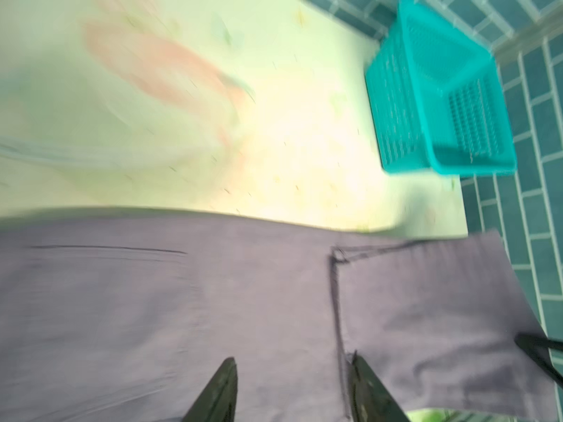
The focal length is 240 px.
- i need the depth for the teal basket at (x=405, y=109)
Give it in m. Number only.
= 0.371
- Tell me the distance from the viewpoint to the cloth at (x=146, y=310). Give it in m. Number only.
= 0.231
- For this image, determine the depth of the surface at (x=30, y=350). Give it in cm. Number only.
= 19.2
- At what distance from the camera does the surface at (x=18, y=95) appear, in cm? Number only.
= 22.1
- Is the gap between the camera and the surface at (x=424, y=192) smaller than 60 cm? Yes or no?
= yes
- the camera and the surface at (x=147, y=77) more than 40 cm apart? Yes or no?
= no
